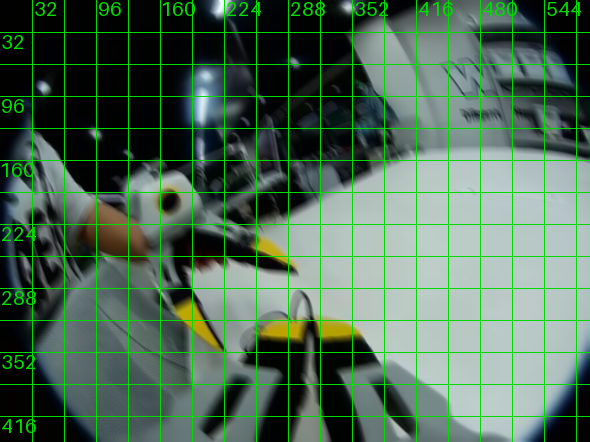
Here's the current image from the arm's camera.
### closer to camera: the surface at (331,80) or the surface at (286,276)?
The surface at (286,276) sits closer.

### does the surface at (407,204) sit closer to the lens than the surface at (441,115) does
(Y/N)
Y

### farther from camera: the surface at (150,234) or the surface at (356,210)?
The surface at (356,210) is the farther one.

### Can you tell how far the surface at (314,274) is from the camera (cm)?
28.7 cm.

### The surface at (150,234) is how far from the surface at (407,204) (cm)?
About 44.5 cm, straight-line.

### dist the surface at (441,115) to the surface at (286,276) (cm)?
roughly 244.6 cm

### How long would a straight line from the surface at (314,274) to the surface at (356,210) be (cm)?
Estimated: 23.6 cm.

